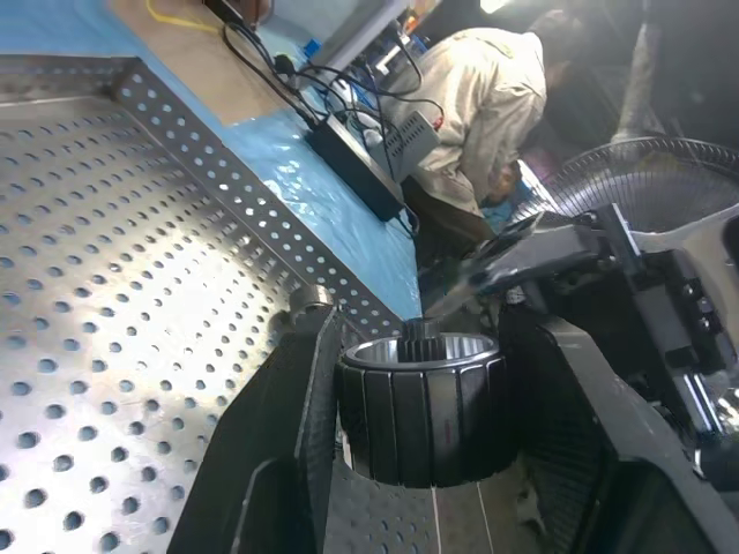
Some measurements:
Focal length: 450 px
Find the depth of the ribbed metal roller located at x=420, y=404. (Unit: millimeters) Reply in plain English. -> In camera coordinates, the ribbed metal roller located at x=420, y=404 has a depth of 83 millimeters.
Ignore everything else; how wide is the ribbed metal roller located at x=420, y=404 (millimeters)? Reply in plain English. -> The ribbed metal roller located at x=420, y=404 has a width of 34 millimeters.
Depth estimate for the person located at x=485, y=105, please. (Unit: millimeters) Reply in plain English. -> The camera is separated from the person located at x=485, y=105 by 1301 millimeters.
